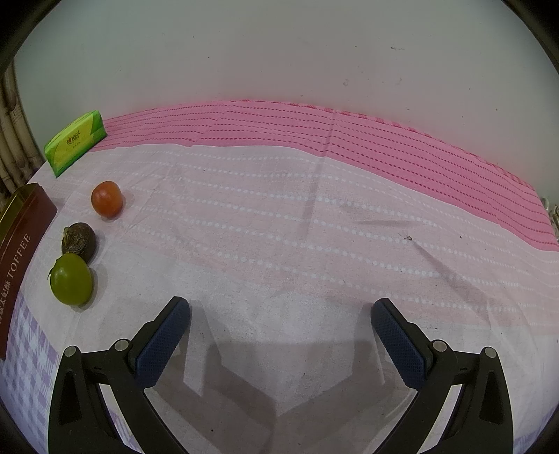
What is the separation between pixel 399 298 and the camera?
0.368ft

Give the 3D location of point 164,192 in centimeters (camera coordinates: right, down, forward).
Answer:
(-10.3, -3.9, 16.9)

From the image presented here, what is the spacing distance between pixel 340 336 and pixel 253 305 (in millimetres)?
50

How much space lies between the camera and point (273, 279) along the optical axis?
0.122 meters

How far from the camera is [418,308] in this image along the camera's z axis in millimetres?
108

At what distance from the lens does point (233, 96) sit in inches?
11.48

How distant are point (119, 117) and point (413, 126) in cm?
60.1

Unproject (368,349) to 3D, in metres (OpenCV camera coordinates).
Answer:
(0.046, 0.060, 0.096)

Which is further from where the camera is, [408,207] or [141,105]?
[141,105]

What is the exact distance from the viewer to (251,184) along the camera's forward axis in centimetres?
17.0

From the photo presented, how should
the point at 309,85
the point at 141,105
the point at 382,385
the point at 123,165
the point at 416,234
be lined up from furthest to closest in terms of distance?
the point at 141,105, the point at 309,85, the point at 123,165, the point at 416,234, the point at 382,385

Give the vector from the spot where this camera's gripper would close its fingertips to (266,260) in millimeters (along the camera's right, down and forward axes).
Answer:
(-10, -22, 0)

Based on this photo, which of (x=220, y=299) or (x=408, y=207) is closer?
(x=220, y=299)

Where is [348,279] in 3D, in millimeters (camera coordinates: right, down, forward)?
(40, 25, 121)

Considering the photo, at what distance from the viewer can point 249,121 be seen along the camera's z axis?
248 millimetres

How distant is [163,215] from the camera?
0.501 ft

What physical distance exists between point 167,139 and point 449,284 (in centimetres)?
33.2

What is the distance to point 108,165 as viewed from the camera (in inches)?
8.23

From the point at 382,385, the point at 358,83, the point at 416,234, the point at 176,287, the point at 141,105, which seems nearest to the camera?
the point at 382,385

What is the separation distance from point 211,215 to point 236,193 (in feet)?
0.090

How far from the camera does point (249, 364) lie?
9.3cm

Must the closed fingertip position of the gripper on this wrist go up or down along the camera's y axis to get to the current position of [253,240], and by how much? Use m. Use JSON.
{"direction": "up", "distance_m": 0.034}

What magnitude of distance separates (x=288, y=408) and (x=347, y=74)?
1.166ft

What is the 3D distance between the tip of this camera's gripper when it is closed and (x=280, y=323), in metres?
0.024

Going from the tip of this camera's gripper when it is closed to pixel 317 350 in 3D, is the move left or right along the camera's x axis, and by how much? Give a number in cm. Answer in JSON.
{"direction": "right", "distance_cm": 1.8}

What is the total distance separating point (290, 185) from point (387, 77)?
235 millimetres

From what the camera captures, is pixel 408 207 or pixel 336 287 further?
pixel 408 207
